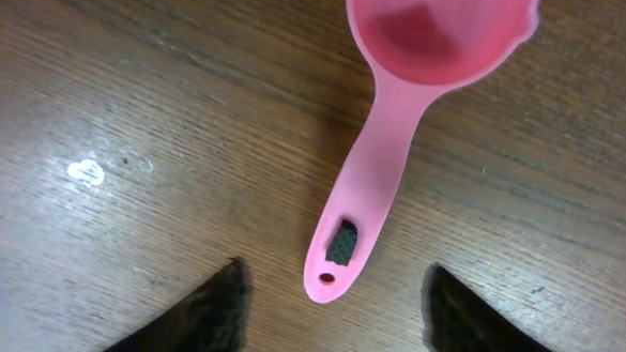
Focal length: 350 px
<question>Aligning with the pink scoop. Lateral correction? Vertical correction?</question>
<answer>Right 3.2 cm, up 6.4 cm</answer>
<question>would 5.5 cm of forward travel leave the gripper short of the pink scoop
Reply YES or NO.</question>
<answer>NO</answer>
